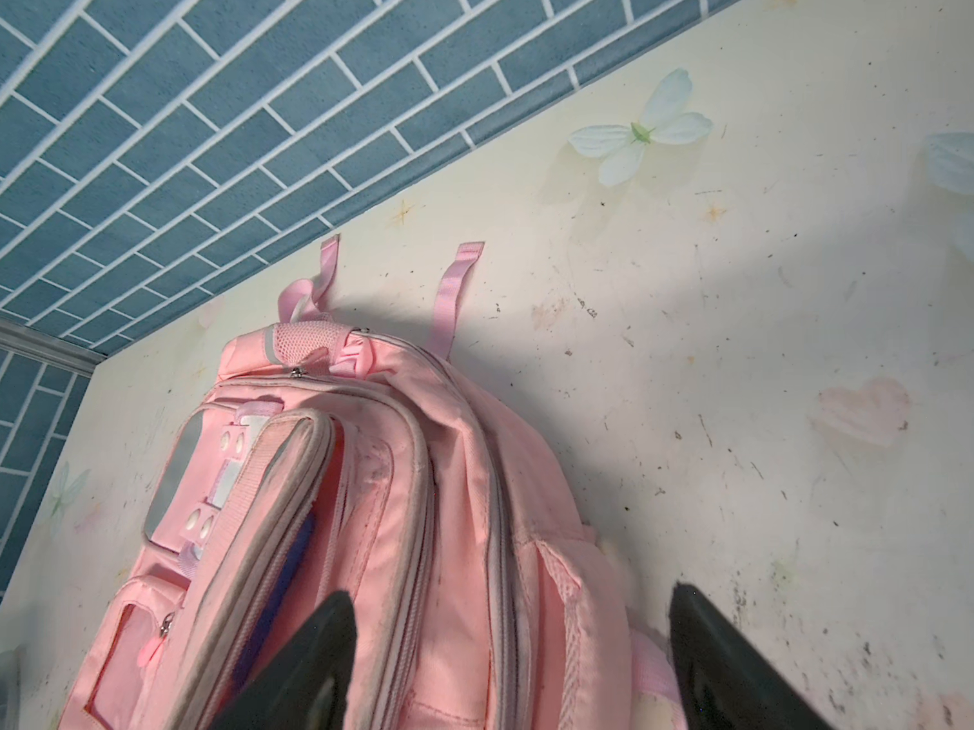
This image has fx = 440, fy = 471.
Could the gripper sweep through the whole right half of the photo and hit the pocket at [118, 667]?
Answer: no
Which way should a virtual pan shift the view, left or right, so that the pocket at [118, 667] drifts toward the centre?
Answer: left
